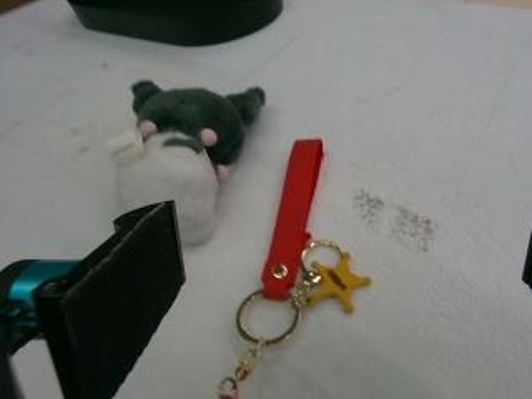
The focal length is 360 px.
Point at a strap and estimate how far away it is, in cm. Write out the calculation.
Location: (291, 236)
Opposite edges: (278, 215), (307, 222)
Size in the image = sqrt((307 - 278)^2 + (222 - 215)^2) = 30 px
Physical size ≈ 1.7 cm
Depth = focal length * physical size / size in the image = 360 * 1.7 / 30 = 20.4 cm
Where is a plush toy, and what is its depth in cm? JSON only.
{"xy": [193, 120], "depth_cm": 20.6}
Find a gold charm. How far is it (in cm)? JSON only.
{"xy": [341, 281], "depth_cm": 17.6}
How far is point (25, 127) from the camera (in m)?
0.311
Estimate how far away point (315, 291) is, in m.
0.175
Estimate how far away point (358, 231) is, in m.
0.200
